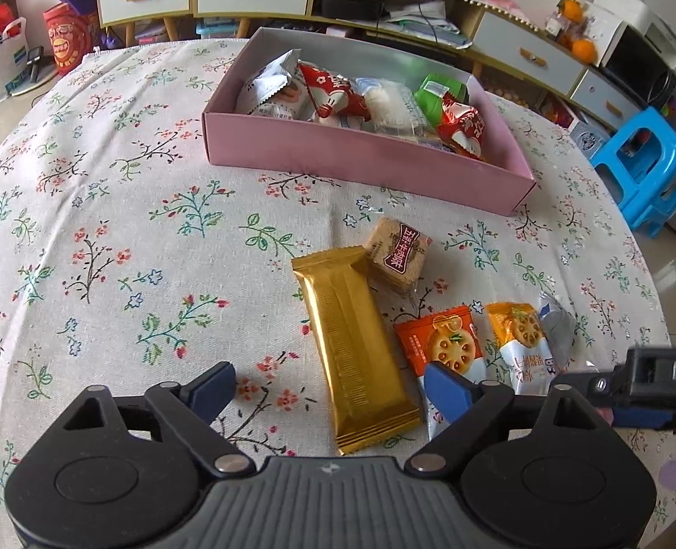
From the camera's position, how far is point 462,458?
60mm

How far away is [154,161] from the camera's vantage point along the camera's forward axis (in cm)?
21.4

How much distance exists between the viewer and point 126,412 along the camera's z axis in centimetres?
7.8

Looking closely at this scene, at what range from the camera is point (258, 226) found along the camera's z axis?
199 mm

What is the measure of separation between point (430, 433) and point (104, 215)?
9.46 inches

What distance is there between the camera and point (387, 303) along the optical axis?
0.189 m

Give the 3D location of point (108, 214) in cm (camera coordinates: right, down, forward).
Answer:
(-15.5, -4.2, 18.4)

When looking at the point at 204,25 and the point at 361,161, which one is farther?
the point at 204,25

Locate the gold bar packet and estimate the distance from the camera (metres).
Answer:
(355, 347), 0.152 metres

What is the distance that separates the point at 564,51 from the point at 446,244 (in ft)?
3.960

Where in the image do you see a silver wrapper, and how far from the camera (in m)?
(555, 323), 0.202 m

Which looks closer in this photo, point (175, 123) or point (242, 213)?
point (242, 213)

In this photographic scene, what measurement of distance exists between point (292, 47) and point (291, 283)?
28.1 centimetres

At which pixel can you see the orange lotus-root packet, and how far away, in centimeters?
(439,342), 17.1 centimeters

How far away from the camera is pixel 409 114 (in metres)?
0.234

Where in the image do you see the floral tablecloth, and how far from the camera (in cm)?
(108, 252), 17.1 cm

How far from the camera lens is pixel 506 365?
0.598 ft

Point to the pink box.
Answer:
(363, 156)

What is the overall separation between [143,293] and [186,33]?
120.8 centimetres

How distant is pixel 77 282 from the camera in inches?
6.11

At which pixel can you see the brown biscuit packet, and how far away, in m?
(397,257), 0.184 m

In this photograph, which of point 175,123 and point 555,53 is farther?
point 555,53

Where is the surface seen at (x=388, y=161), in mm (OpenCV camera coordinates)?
(34, -77, 217)
